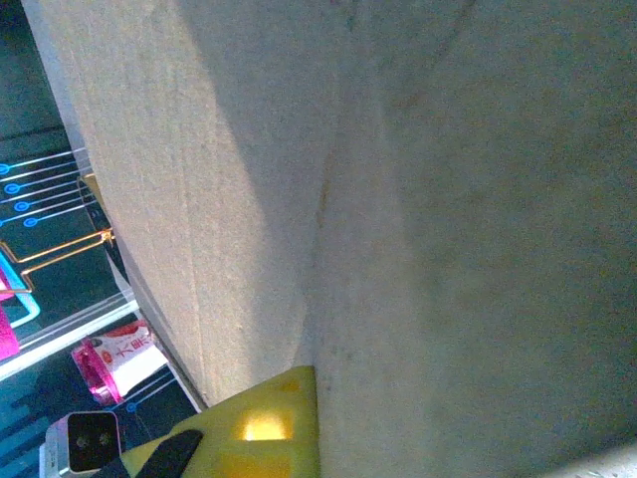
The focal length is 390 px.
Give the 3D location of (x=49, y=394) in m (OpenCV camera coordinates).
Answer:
(-0.529, 0.297, 0.753)

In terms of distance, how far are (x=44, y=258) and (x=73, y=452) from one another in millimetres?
259

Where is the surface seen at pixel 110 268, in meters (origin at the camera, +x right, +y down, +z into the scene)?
(-0.425, 0.052, 0.788)

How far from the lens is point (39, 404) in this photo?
74.1 cm

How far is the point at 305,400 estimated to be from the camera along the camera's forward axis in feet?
0.238

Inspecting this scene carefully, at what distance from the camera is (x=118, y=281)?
2.608ft

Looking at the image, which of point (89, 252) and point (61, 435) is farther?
point (89, 252)

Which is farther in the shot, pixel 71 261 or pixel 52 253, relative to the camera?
pixel 71 261

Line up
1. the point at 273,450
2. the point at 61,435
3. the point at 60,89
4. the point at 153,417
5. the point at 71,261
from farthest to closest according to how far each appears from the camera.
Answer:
1. the point at 153,417
2. the point at 71,261
3. the point at 60,89
4. the point at 61,435
5. the point at 273,450

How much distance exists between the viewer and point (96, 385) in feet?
1.496

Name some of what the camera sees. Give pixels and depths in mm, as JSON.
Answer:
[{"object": "pink snack packet", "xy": [117, 361], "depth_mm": 466}]

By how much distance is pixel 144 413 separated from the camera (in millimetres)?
771

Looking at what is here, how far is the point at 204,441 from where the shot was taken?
0.060 metres

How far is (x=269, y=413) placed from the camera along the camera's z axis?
7.1 cm

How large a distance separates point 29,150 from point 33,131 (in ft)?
0.100

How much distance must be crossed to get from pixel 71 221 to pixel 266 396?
691mm

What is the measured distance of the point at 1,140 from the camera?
18.74 inches

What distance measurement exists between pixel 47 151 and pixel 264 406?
59.8cm
